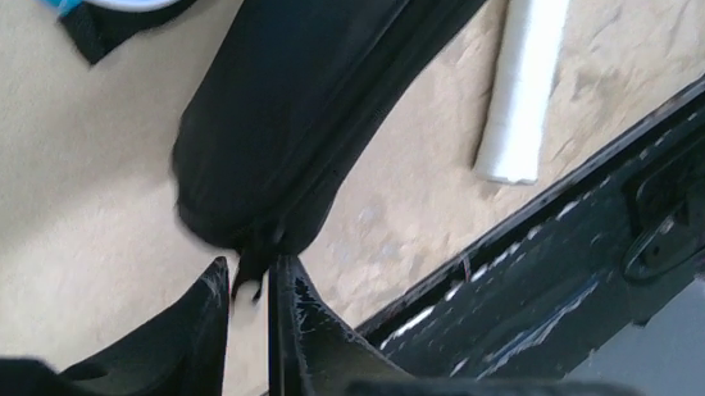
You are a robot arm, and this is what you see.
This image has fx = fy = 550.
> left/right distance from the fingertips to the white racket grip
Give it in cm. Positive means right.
12.1
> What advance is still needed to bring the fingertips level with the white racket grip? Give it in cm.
13.0
